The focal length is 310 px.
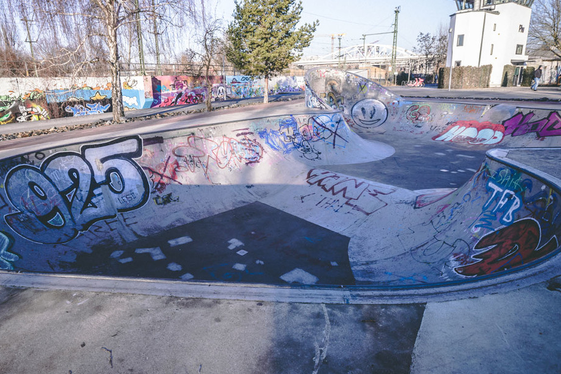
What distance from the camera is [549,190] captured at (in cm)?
458

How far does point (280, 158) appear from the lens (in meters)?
10.3

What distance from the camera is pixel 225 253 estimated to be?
19.1 ft

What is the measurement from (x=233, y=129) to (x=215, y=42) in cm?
1534

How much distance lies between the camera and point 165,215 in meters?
7.02

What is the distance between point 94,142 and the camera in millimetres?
6450

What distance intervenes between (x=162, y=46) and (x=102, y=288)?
1503 cm

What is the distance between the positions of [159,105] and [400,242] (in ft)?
79.9

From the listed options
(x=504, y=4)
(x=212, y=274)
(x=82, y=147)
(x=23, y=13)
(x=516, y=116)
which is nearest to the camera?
(x=212, y=274)

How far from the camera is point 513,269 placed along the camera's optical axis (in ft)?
10.0

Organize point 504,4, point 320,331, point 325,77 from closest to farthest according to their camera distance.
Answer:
point 320,331
point 325,77
point 504,4

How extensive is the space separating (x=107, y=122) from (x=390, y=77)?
1949 inches

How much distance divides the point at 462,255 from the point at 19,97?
23.9 m

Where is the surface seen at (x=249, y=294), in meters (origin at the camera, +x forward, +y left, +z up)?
(2.78, 0.30, -0.96)

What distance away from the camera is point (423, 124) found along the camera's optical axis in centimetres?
1665

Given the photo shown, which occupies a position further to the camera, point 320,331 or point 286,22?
point 286,22

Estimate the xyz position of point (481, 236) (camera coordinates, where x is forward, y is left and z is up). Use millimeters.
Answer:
(5044, -3006, -740)

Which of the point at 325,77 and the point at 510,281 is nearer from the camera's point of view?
the point at 510,281

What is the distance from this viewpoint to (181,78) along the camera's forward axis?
86.6 ft

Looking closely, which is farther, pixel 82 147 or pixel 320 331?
pixel 82 147

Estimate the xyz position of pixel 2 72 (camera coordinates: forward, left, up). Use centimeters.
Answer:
(1749, 1792, 733)

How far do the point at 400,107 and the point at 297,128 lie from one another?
30.0 ft

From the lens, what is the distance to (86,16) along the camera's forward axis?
1309 centimetres
